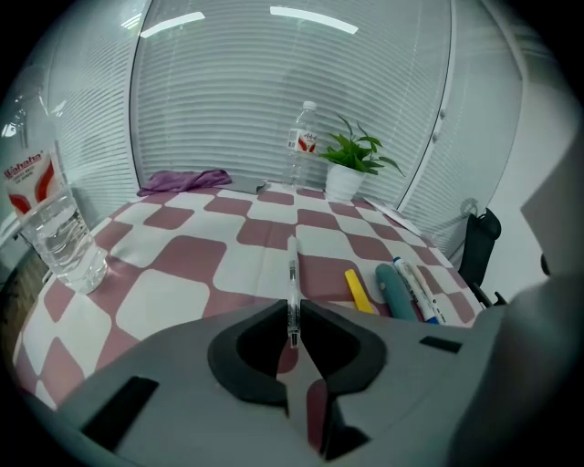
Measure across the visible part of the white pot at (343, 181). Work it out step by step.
True span ≈ 8.3 cm
Edges: (327, 180), (357, 189)
Apparent span = √((357 − 327)² + (189 − 180)²) = 31 px
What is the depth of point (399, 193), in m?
0.499
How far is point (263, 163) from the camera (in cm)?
41.6
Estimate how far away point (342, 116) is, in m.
0.332
